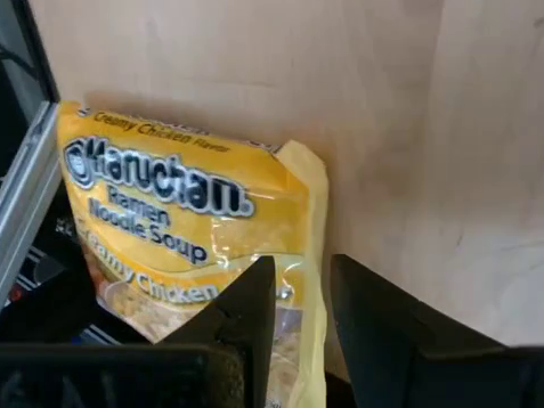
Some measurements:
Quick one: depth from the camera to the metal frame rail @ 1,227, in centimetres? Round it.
It's 19 centimetres away.
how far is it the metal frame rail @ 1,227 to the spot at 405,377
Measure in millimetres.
~214 millimetres
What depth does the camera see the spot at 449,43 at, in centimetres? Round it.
About 9 centimetres.
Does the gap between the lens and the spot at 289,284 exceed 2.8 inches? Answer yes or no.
Yes
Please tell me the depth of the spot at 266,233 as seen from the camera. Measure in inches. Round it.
5 inches from the camera.
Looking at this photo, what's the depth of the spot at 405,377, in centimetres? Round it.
About 6 centimetres from the camera.
